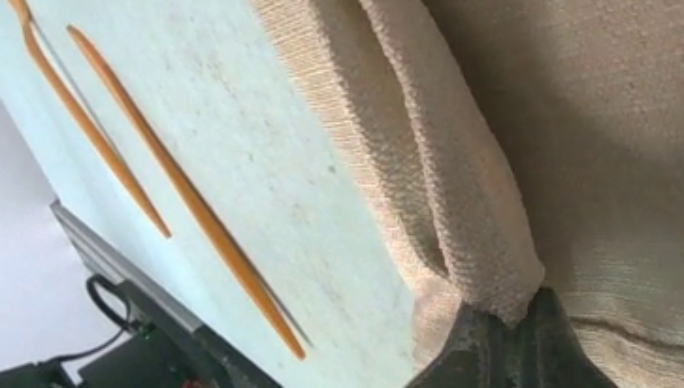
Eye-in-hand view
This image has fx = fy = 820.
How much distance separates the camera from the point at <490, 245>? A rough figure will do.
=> about 5 inches
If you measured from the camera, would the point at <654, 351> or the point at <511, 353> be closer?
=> the point at <511, 353>
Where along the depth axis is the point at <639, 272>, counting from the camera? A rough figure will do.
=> about 5 inches
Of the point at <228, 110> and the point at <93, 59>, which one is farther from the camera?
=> the point at <93, 59>
